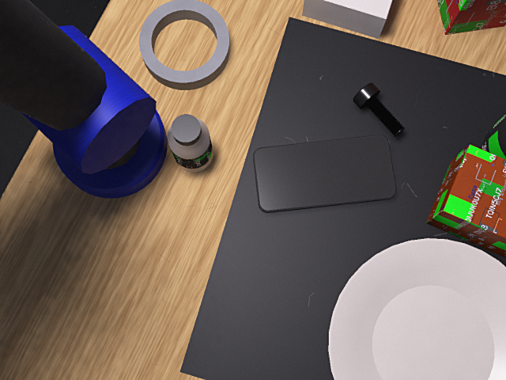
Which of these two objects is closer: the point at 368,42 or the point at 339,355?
the point at 339,355

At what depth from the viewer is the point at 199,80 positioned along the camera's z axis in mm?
792

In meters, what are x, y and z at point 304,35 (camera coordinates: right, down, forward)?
(0.062, -0.184, 0.828)

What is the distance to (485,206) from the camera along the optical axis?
27.88 inches

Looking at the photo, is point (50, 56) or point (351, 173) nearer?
point (50, 56)

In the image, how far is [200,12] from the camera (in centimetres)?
80.9

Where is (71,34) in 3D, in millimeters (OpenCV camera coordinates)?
(-165, -141, 631)

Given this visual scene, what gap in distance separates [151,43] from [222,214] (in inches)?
8.41

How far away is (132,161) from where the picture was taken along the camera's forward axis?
758 mm

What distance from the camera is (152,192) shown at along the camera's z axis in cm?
78.6

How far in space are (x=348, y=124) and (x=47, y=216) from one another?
358 mm

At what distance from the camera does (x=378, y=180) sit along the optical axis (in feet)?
2.557

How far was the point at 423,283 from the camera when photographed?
75.7 centimetres

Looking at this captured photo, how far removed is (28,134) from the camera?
1429mm

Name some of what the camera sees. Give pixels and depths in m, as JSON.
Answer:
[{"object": "bolt", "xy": [377, 108], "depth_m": 0.784}]

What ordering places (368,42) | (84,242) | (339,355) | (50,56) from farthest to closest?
(368,42) > (84,242) > (339,355) > (50,56)

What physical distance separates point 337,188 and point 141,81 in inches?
10.29

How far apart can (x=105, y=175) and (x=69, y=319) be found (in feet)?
0.529
